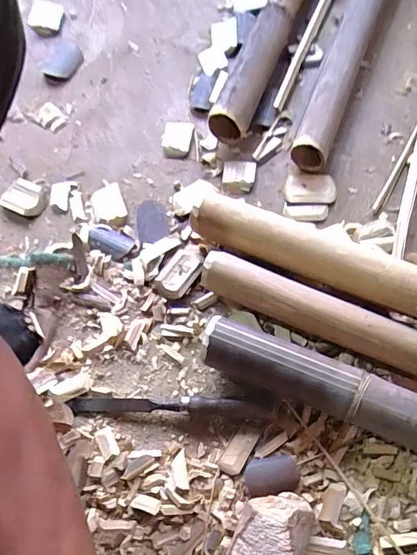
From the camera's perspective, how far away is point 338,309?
0.47 metres

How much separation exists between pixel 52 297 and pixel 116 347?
0.10m

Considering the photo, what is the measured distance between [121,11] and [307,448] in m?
0.74

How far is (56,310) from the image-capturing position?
58.0 cm

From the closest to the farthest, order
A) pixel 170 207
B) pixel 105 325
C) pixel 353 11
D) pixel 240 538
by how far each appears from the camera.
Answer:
pixel 240 538 < pixel 105 325 < pixel 170 207 < pixel 353 11

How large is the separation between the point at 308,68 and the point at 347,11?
0.11 metres

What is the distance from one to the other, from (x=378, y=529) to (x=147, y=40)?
78.0 centimetres

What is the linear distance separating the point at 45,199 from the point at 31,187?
2.4 centimetres

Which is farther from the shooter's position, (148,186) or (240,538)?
(148,186)

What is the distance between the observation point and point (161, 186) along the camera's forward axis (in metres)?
0.66

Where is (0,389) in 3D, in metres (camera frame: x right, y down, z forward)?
(-0.115, 0.069, 0.261)

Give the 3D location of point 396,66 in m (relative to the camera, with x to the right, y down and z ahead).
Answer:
(0.286, -0.294, 0.694)

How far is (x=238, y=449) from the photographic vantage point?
1.478ft

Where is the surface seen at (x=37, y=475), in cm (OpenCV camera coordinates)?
(-9.5, 11.5, 24.5)

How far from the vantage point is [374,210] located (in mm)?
590

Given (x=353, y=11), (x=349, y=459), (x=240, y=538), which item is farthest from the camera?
(x=353, y=11)

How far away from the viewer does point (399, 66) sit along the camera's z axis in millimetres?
694

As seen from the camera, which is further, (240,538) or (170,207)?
(170,207)

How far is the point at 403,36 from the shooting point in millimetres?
717

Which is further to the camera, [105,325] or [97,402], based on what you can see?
[105,325]

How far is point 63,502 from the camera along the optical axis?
0.24m

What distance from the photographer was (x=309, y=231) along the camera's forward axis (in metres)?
0.51

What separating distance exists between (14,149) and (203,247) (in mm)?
316
